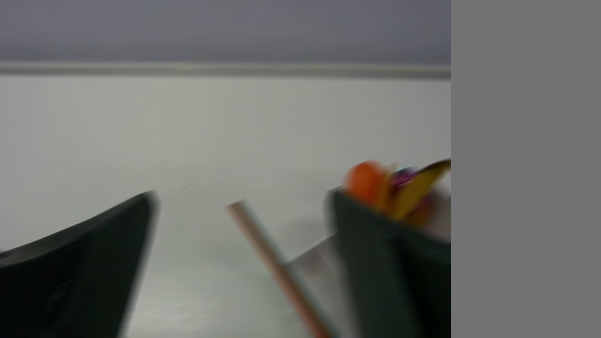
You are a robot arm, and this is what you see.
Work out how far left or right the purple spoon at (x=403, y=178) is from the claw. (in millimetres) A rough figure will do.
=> Right 126 mm.
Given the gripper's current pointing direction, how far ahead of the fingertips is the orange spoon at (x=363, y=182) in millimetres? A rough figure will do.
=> 60 mm.
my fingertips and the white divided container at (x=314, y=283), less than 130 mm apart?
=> No.
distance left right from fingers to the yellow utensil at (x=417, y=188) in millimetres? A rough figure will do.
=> Right 126 mm.
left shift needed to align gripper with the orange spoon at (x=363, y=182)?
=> No.
